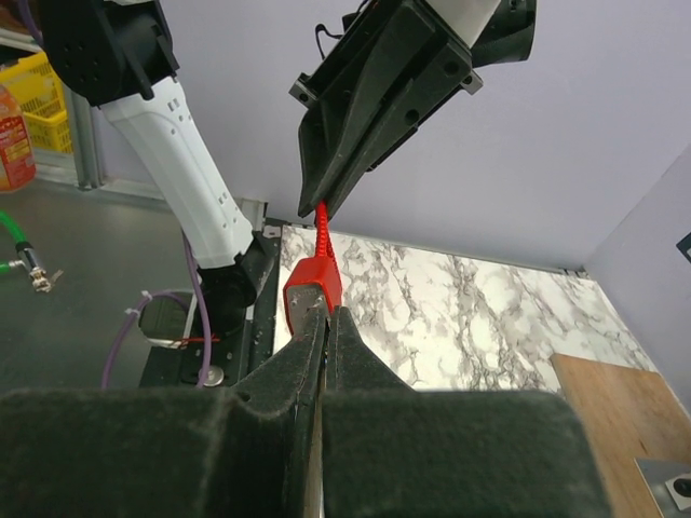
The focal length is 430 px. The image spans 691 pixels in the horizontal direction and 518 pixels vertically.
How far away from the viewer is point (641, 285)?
847mm

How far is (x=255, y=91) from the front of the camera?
0.667 meters

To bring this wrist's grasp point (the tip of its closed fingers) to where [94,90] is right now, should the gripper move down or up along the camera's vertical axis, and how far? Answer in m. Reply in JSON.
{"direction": "up", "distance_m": 0.162}

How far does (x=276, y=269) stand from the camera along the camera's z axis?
701 mm

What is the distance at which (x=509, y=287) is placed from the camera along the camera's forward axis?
83.7cm

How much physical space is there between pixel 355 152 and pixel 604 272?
2.988ft

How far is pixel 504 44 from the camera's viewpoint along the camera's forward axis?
288 millimetres

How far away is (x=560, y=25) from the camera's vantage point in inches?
24.87

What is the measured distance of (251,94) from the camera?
669 millimetres

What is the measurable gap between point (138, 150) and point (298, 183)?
40.6cm

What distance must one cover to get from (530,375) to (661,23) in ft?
1.898

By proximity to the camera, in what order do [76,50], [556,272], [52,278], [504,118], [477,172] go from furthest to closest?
[556,272] → [477,172] → [504,118] → [52,278] → [76,50]

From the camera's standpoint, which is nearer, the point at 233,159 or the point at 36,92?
the point at 233,159

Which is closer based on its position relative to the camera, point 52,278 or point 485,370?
point 52,278

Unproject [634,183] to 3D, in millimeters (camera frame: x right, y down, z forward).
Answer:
(575, -156, 844)

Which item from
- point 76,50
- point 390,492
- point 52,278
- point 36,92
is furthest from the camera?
point 36,92

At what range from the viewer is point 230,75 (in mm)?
648

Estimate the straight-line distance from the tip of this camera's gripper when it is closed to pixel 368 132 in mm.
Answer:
127

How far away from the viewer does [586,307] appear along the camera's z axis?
33.97 inches

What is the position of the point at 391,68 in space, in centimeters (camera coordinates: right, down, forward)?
(2.3, -10.2, 22.4)

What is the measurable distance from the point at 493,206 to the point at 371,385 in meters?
0.842

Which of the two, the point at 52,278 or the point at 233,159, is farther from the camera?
the point at 233,159

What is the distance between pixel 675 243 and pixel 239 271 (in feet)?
2.637

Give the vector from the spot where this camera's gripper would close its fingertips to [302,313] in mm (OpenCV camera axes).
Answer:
(-12, 1, 19)

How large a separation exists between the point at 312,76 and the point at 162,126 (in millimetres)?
188

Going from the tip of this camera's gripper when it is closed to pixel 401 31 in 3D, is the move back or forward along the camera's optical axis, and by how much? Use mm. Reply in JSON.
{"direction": "forward", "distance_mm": 66}

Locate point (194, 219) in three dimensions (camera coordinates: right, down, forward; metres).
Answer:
(-0.163, -0.044, 0.449)
